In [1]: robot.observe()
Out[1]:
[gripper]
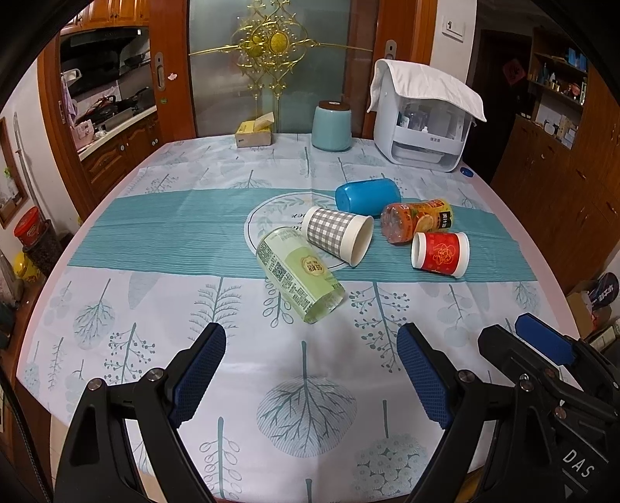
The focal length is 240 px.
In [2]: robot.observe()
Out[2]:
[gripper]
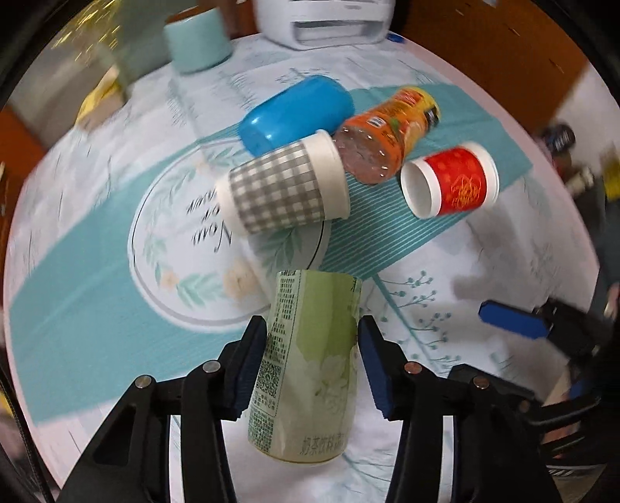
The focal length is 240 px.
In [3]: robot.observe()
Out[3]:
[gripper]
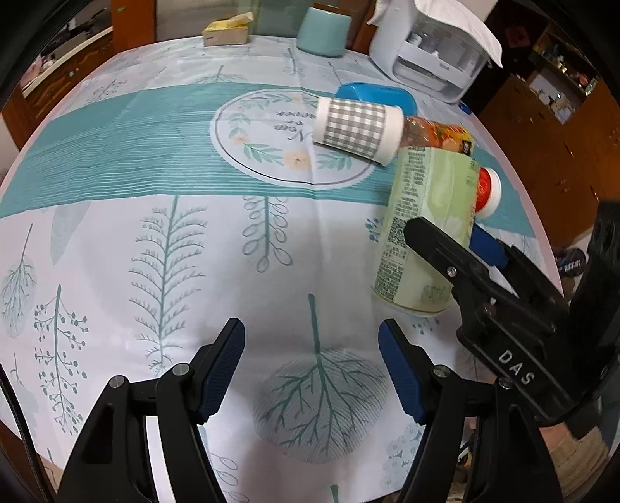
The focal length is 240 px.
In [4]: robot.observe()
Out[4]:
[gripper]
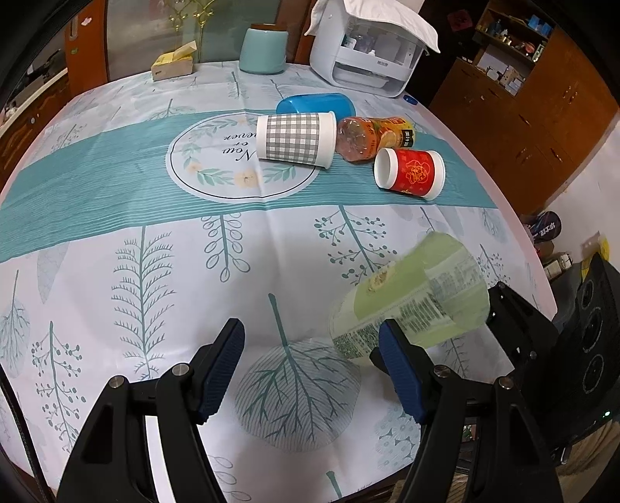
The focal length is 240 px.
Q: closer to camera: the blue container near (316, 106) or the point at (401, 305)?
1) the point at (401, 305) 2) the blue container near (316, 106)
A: 1)
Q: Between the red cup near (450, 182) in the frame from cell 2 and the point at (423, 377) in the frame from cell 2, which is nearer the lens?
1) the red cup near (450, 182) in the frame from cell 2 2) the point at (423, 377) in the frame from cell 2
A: 2)
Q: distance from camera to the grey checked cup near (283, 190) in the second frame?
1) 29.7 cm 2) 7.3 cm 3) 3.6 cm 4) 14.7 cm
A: 4)
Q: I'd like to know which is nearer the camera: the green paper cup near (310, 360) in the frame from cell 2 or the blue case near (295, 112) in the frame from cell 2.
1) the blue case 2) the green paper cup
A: 2)
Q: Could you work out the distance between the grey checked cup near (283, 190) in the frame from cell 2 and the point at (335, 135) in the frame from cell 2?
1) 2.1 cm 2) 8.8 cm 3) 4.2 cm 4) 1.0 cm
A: 2)
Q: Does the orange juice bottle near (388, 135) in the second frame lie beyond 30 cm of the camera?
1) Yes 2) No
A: 2)
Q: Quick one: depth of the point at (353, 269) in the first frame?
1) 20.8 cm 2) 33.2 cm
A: 2)
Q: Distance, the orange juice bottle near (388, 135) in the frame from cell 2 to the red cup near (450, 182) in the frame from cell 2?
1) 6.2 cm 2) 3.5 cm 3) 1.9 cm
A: 1)
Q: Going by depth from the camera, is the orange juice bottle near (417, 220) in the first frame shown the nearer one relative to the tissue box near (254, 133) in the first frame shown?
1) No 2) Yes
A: 2)
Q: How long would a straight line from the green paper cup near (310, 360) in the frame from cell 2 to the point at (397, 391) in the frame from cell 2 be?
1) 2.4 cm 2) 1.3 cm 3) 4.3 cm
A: 3)
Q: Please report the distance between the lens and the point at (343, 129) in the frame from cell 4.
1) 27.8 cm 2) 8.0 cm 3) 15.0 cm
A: 1)
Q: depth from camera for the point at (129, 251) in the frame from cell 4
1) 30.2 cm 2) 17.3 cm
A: 2)
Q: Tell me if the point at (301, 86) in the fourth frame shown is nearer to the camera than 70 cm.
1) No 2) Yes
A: 2)
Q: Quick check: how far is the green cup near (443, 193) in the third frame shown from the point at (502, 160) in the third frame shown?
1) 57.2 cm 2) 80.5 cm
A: 1)
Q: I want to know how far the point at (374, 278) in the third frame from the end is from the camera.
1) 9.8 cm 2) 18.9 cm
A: 2)
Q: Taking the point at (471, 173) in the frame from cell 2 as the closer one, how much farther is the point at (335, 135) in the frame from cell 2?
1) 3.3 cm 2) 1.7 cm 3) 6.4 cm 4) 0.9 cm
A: 1)
